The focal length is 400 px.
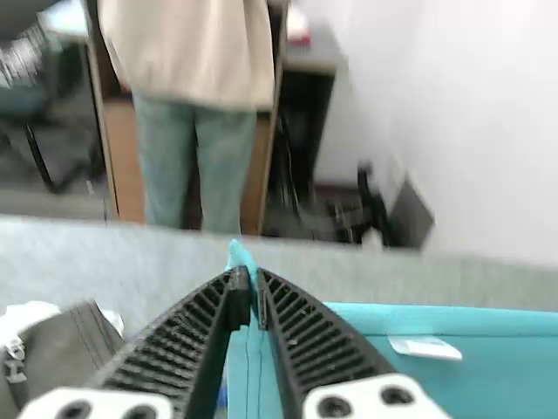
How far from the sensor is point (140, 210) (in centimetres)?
133.9

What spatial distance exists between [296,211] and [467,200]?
93.6cm

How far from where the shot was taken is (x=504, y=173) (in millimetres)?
1110

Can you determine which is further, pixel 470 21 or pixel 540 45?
pixel 470 21

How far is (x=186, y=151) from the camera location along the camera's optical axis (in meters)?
1.088

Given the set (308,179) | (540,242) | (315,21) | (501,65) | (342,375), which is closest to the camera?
(342,375)

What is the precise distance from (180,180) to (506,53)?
38.67 inches

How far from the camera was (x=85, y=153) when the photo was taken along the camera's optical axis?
2.112 m

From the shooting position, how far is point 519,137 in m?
1.064

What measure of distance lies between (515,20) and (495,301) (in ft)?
2.698

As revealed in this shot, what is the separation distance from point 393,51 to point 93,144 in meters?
1.495

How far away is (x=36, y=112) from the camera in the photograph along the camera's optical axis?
1748 mm

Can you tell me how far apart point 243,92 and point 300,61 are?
0.635 meters

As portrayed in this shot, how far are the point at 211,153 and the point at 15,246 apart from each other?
547 mm

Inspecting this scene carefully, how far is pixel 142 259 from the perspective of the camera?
63.7 centimetres

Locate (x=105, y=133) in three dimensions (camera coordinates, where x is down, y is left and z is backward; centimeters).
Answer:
(-21.4, 49.1, -118.8)

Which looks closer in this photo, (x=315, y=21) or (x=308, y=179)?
(x=315, y=21)

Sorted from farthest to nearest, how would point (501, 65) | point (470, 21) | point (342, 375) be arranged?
point (470, 21) > point (501, 65) > point (342, 375)

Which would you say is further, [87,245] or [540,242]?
[540,242]

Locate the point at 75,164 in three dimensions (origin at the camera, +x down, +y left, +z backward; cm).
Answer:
(-22.5, 106.4, -218.1)

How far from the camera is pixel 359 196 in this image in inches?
81.59

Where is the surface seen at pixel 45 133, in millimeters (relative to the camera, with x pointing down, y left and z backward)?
(-363, 1134, -2019)

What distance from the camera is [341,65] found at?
1.579 meters
